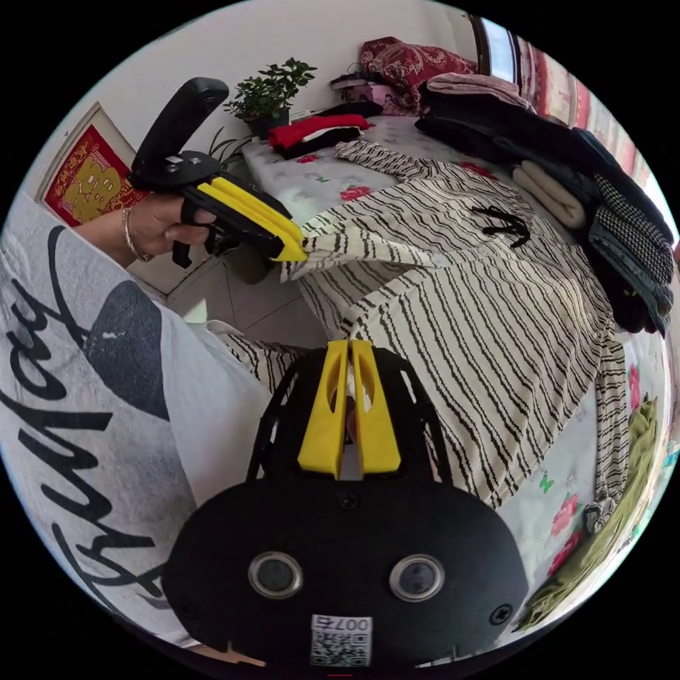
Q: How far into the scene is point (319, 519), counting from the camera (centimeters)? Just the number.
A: 4.0
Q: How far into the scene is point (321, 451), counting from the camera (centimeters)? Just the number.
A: 6.3
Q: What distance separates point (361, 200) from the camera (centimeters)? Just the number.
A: 30.5
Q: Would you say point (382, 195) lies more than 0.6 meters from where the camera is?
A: No.
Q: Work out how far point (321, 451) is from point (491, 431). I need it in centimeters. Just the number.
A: 21.4
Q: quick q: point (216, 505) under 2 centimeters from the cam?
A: No.
